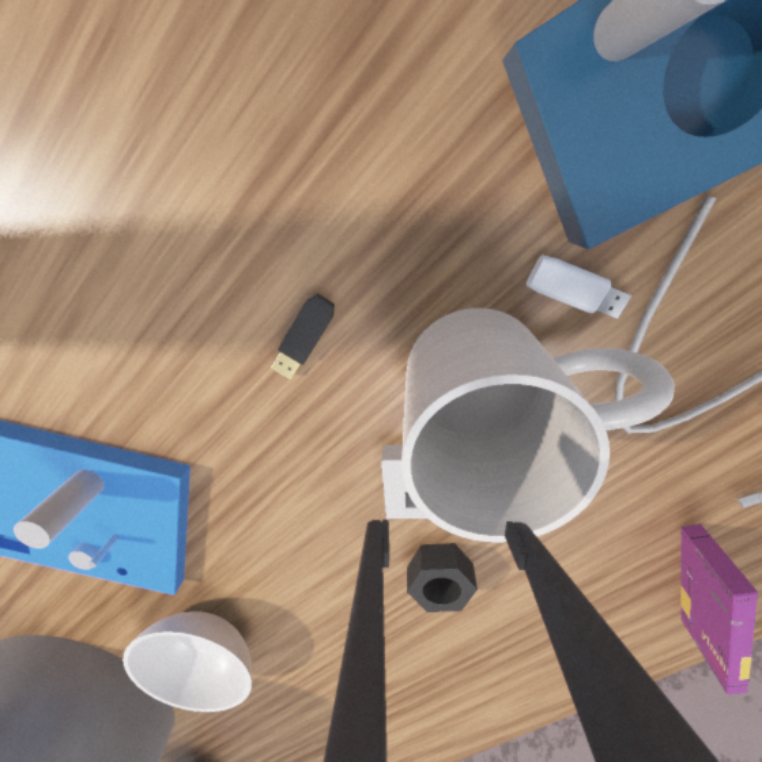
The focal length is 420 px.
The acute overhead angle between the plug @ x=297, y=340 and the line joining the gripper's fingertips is 58 deg.
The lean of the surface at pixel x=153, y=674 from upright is 22 deg.
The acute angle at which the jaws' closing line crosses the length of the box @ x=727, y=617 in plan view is 72 deg.
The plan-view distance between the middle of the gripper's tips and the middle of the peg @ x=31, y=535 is 8 in.
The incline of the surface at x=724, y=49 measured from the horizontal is 0 deg.
